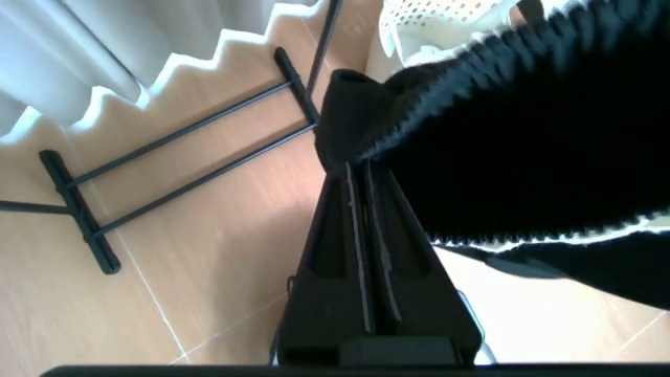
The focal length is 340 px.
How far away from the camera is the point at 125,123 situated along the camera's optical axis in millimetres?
1069

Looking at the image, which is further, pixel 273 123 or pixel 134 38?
pixel 273 123

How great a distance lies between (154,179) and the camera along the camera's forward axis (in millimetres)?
1058

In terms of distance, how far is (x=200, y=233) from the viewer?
1044mm

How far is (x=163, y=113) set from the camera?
3.588 ft

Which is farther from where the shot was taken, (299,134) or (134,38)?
(299,134)

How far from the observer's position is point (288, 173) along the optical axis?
3.670 feet

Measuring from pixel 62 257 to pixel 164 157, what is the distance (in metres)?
0.40

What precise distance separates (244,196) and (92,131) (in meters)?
0.51

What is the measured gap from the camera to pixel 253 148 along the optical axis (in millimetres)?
1117

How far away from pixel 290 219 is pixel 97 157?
620mm

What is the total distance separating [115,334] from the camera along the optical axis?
96.1 cm

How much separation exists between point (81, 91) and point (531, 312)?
5.232ft

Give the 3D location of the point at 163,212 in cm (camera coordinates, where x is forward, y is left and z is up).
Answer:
(103.9, 51.2, -7.0)

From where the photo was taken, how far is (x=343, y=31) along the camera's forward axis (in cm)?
124.3

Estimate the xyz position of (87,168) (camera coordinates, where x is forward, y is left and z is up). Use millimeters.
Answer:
(1031, 744, 65)

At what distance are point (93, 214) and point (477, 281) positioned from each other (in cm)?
125.1

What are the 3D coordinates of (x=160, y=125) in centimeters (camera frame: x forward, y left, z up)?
(108.5, 54.6, 20.5)

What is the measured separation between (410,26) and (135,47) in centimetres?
78.3

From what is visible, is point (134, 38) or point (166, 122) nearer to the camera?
point (134, 38)

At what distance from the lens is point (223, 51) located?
44.59 inches
